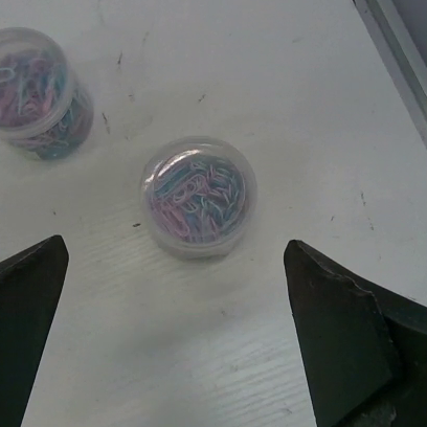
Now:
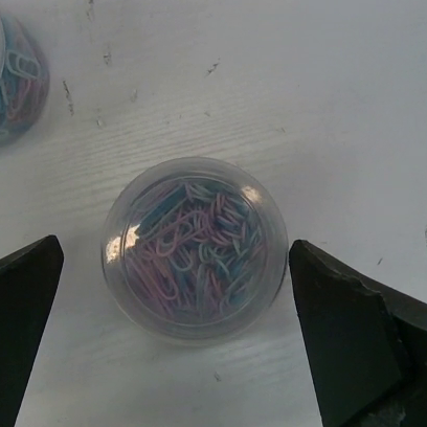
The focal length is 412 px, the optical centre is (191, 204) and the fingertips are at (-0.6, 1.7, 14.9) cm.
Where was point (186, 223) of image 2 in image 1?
[192, 183]
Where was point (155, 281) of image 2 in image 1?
[173, 222]
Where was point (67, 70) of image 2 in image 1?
[105, 106]
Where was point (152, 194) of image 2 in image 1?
[167, 166]
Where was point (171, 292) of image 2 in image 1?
[184, 229]
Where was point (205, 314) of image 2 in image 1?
[207, 240]
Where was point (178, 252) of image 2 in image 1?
[187, 204]
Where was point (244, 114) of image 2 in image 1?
[226, 126]
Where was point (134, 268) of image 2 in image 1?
[159, 215]
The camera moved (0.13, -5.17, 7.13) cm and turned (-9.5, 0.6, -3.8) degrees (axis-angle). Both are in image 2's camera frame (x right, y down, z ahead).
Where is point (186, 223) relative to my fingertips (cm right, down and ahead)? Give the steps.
Same point in image 1: (192, 183)
Lens distortion: small
Corrected for the turn = (192, 183) rotated by (9.5, -0.6, 3.8) degrees = (191, 113)
Shift in y = 113 - 223 = -110 px
Pixels from centre = 113 - 204 = -91 px
Depth = (focal length * move down - pixels from centre * move ahead) / shift = (412 * (-5.17) - (-91) * 7.13) / (-110) = (-2130.04 - (-648.83)) / (-110) = -1481.21 / (-110) = 13.5 cm
Right of the camera = (x - centre x) * depth / focal length = (186 - 191) * 13.5 / 412 = -0.2 cm
Down from the camera = (y - centre y) * depth / focal length = (223 - 204) * 13.5 / 412 = 0.6 cm
From the fingertips = (right, down, depth) - fingertips = (-0.2, 0.6, 13.5) - (-0.6, 1.7, 14.9) = (0.4, -1.1, -1.4) cm
Would closing now pinch that exact spot? maybe
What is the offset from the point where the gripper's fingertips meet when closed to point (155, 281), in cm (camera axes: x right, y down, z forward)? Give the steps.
Same point in image 1: (173, 222)
Lens distortion: small
Corrected for the turn = (173, 222) rotated by (9.5, -0.6, 3.8) degrees = (170, 152)
Shift in y = 152 - 281 = -129 px
Pixels from centre = 152 - 204 = -52 px
Depth = (focal length * move down - pixels from centre * move ahead) / shift = (412 * (-5.17) - (-52) * 7.13) / (-129) = (-2130.04 - (-370.76)) / (-129) = -1759.28 / (-129) = 13.6 cm
Right of the camera = (x - centre x) * depth / focal length = (155 - 191) * 13.6 / 412 = -1.2 cm
Down from the camera = (y - centre y) * depth / focal length = (281 - 204) * 13.6 / 412 = 2.5 cm
From the fingertips = (right, down, depth) - fingertips = (-1.2, 2.5, 13.6) - (-0.6, 1.7, 14.9) = (-0.6, 0.8, -1.3) cm
Would closing now pinch that exact spot? yes
